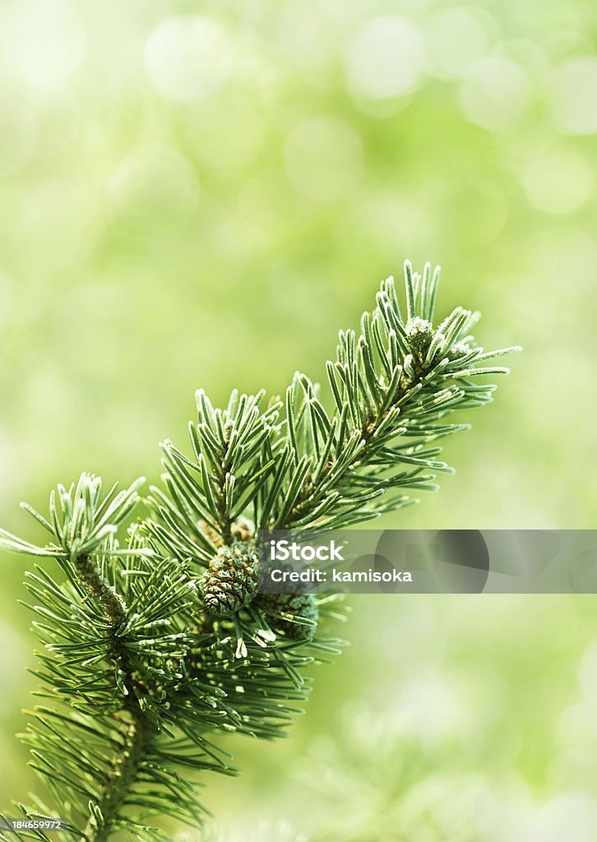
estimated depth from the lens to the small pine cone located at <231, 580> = 43 cm
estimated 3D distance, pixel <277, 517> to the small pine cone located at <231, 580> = 4 cm
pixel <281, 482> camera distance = 45 cm
